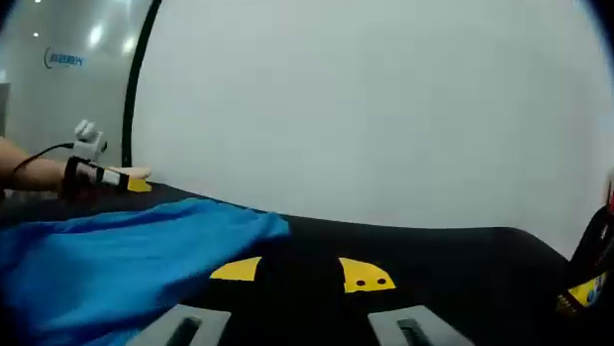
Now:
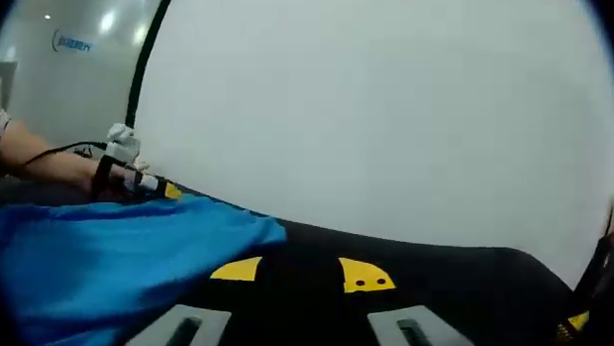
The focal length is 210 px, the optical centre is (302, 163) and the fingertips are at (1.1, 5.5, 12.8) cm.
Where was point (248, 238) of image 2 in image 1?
[251, 235]
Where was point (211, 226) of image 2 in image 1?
[214, 227]
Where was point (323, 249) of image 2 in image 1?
[324, 242]
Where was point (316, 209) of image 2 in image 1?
[316, 202]
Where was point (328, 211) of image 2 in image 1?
[328, 203]
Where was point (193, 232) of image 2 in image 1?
[197, 234]
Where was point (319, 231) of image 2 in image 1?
[321, 223]
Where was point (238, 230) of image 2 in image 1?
[241, 228]
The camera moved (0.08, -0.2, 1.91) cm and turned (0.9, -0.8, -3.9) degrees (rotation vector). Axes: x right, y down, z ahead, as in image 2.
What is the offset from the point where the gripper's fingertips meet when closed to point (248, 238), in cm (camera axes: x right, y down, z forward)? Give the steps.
In image 1: (251, 235)
Lens distortion: small
Without the rotation = (251, 235) rotated by (-0.9, 0.8, 3.9) degrees = (249, 235)
Disparity in y = 235 - 238 = -3 px, too small to triangulate
Depth ≈ 23.4 cm
Right of the camera ≈ -6.5 cm
Down from the camera ≈ 9.1 cm
Offset = (right, down, depth) - fingertips = (-6.5, 9.1, 23.4) - (1.1, 5.5, 12.8) = (-7.6, 3.6, 10.6) cm
Between the fingers? no
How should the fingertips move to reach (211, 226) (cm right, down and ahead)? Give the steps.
In image 1: (214, 227)
Lens distortion: small
Without the rotation = (214, 227) rotated by (-0.9, 0.8, 3.9) degrees = (213, 224)
Disparity in x = 213 - 211 = 2 px, too small to triangulate
Depth ≈ 26.8 cm
Right of the camera ≈ -13.0 cm
Down from the camera ≈ 9.0 cm
Offset = (right, down, depth) - fingertips = (-13.0, 9.0, 26.8) - (1.1, 5.5, 12.8) = (-14.1, 3.5, 14.0) cm
Between the fingers? no
